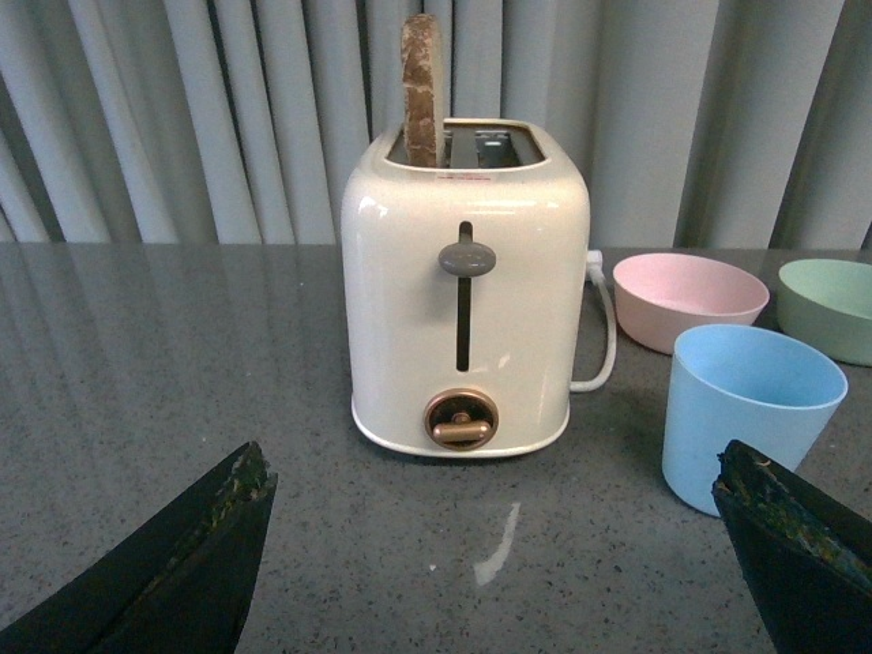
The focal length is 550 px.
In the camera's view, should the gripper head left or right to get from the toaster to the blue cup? Right.
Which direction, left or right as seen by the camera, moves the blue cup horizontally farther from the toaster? Right.
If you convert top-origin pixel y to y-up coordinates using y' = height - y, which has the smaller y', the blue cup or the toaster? The blue cup.
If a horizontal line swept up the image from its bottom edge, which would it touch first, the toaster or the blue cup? The blue cup.
